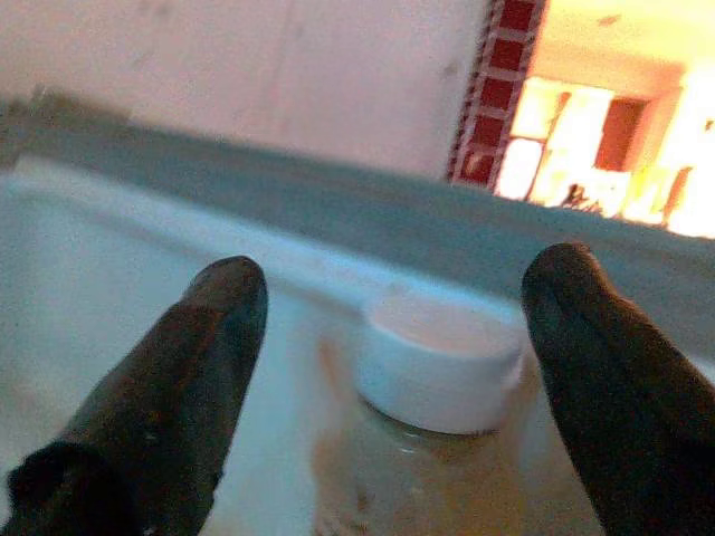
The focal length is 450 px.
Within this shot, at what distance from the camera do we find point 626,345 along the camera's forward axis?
6.7 cm

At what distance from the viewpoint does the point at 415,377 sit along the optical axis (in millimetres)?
83

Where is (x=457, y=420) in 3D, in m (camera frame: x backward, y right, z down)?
(-0.085, 0.019, 0.029)

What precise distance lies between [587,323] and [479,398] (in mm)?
24

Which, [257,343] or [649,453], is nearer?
[649,453]

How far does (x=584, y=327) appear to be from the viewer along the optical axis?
7.5 centimetres

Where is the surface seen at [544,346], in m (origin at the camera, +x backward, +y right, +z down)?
(-0.090, 0.038, 0.016)

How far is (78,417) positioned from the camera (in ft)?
0.198

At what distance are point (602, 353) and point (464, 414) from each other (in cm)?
2.8

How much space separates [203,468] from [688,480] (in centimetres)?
6.7

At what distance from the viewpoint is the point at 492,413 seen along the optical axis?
0.087m

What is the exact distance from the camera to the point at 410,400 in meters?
0.084

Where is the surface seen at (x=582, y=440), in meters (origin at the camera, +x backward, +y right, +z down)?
(-0.075, 0.038, 0.029)

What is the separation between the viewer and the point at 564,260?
0.298 feet

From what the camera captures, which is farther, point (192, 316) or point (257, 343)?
point (257, 343)

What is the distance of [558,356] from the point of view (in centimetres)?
8.4

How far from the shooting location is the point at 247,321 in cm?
8.6

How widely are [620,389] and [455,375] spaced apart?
27 mm

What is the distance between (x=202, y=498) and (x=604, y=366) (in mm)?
66

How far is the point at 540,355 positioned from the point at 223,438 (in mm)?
63
